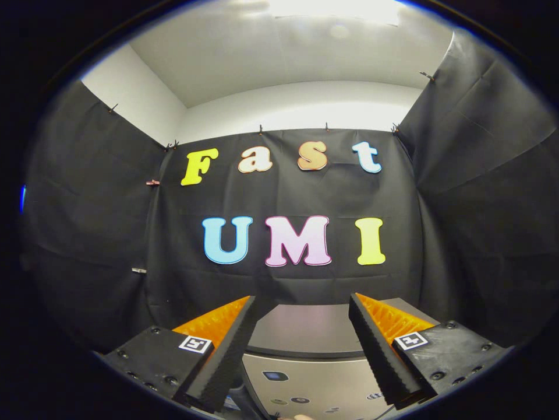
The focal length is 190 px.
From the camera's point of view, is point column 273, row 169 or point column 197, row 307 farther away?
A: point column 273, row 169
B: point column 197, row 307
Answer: A
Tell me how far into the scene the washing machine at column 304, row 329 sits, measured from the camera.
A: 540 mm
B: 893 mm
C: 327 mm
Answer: C
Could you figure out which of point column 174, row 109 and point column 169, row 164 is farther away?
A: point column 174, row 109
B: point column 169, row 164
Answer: A
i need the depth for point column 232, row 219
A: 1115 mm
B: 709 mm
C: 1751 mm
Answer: A
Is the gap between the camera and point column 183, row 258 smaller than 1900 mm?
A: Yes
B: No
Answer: A
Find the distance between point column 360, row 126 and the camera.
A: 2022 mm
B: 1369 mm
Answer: B
